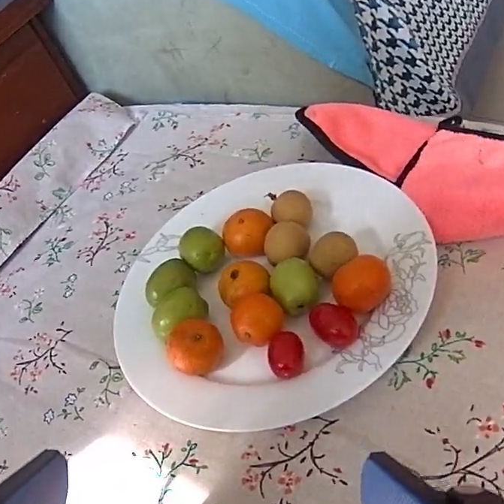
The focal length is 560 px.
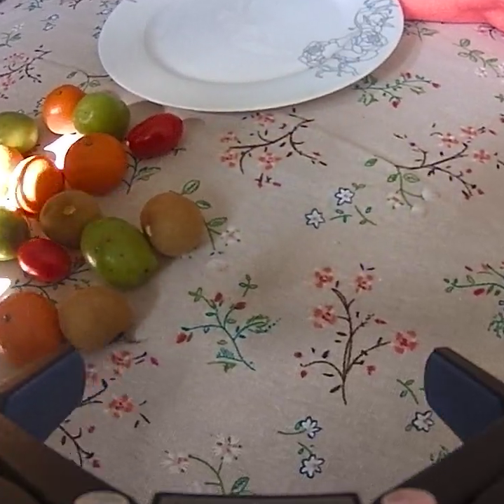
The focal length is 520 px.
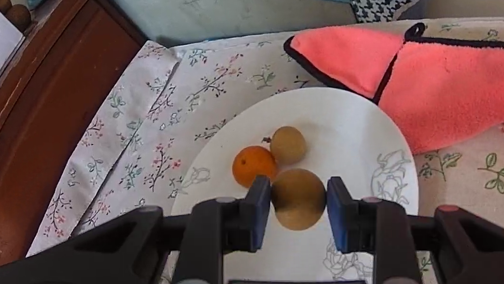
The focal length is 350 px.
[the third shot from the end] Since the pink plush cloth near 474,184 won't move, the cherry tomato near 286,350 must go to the right in the image to meet it.
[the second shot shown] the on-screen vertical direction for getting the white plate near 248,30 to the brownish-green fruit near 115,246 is down
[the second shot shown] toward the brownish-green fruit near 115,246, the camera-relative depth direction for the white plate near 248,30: closer
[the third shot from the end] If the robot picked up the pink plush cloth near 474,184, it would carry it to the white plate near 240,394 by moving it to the left in the frame.
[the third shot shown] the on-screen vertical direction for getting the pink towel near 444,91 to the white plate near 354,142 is down
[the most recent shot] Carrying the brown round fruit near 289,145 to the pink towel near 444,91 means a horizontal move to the right in the frame.
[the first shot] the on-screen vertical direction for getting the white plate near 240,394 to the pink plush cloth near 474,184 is up
